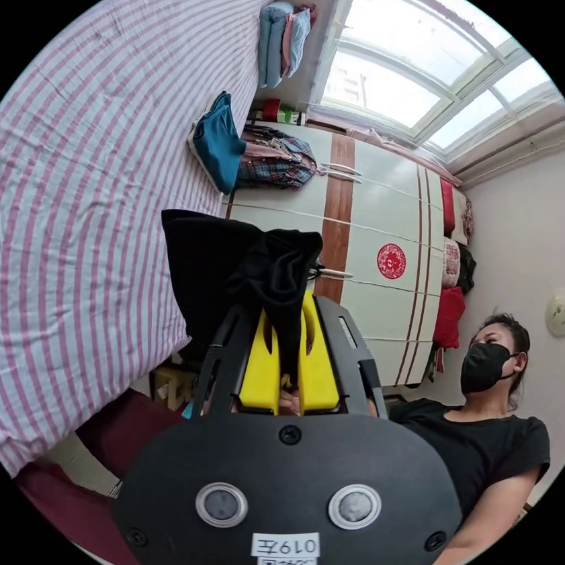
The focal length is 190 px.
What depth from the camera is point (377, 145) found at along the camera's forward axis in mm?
1705

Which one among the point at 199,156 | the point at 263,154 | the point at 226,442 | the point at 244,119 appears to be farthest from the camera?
the point at 263,154

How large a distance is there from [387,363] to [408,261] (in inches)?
41.41

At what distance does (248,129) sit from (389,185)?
1.471 metres

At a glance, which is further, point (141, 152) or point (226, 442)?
point (141, 152)

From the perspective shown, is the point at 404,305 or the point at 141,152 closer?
the point at 141,152

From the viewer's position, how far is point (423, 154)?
70.98 inches

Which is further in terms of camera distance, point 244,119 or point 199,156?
point 244,119

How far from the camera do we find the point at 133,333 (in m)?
0.376

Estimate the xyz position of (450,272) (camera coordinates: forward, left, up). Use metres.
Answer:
(1.688, -1.960, 0.134)

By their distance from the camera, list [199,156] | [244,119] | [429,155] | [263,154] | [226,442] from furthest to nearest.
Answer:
[429,155] > [263,154] > [244,119] > [199,156] > [226,442]

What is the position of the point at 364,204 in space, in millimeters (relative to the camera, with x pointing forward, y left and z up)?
(1619, -776, 744)

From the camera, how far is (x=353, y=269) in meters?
1.608

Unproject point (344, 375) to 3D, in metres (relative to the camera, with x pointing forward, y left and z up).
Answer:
(0.068, -0.025, -0.037)

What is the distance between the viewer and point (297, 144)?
1.416 meters

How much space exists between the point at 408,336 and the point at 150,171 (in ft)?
7.345

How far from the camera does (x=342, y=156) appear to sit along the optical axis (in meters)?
1.605

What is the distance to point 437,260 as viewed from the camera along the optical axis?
1.666 metres

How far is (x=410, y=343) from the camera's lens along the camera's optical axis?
1.660m

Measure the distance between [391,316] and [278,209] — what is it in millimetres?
1448

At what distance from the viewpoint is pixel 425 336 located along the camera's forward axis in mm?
1670

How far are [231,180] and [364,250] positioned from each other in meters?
1.310

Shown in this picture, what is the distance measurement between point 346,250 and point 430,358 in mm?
1723
